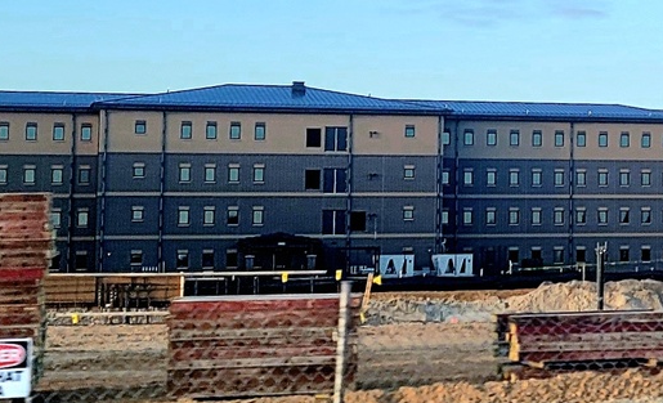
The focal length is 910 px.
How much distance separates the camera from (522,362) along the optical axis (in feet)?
53.6

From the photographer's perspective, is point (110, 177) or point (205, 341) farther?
point (110, 177)

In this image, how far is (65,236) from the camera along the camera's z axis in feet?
165

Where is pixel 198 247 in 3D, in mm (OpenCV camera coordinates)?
(-7323, 2555, 49692)

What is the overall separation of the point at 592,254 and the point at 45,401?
5054cm

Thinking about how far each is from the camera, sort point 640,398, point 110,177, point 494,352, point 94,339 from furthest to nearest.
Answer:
point 110,177
point 94,339
point 494,352
point 640,398

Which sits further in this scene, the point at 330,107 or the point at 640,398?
the point at 330,107

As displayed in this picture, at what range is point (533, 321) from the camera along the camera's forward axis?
16.4 meters

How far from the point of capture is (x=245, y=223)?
50.3 metres

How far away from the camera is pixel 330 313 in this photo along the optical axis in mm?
13093

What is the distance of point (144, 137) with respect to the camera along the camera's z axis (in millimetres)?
49471

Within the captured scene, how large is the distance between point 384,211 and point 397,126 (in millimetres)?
4957

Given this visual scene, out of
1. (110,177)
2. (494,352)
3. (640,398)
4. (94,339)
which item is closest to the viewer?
(640,398)

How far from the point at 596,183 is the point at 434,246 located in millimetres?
12390

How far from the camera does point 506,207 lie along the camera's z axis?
5698 centimetres

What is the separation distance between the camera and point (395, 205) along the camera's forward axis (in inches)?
2057

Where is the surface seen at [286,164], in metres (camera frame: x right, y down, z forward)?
(-2.56, -2.10, 50.96)

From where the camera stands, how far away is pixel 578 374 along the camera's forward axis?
49.5 ft

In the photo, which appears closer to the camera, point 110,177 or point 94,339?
point 94,339

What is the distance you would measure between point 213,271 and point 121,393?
35412 mm

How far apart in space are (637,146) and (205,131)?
27.7 m

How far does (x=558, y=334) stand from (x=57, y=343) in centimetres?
1162

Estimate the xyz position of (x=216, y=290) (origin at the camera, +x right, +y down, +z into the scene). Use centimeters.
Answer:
(-460, 356, 3619)
